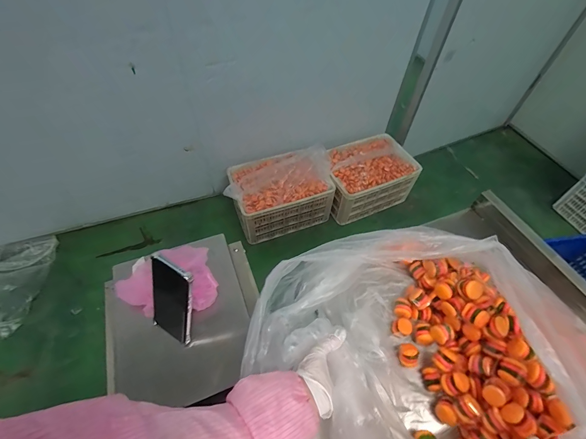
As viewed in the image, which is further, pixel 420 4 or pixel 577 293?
pixel 420 4

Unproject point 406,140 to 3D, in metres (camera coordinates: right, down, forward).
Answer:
(0.691, -0.480, 1.797)

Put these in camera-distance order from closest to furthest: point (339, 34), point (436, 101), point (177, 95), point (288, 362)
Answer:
point (288, 362)
point (177, 95)
point (339, 34)
point (436, 101)

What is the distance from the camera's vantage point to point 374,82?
5.128 feet

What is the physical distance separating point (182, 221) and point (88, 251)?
474mm

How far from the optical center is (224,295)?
0.63 metres

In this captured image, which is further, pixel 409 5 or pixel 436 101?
pixel 436 101

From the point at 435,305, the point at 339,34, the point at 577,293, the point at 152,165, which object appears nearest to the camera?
the point at 435,305

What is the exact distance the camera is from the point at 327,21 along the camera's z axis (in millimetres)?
1137

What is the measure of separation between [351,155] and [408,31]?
63.5 centimetres

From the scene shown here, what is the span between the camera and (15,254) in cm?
145.4

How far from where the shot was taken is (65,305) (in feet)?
4.28

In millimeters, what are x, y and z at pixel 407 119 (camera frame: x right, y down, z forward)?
(658, -571, 1693)

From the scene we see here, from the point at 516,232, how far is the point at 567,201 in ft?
5.03

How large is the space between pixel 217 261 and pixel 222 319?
12.5 cm

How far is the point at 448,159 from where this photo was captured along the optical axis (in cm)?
195.4

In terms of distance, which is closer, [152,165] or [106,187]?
[106,187]

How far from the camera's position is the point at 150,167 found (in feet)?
4.66

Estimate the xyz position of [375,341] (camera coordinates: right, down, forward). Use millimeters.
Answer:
(131, 194, 469)

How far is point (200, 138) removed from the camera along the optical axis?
1410 mm

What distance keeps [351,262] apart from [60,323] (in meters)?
1.40

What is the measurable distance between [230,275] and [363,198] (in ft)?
3.48

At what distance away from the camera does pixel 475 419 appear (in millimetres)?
435
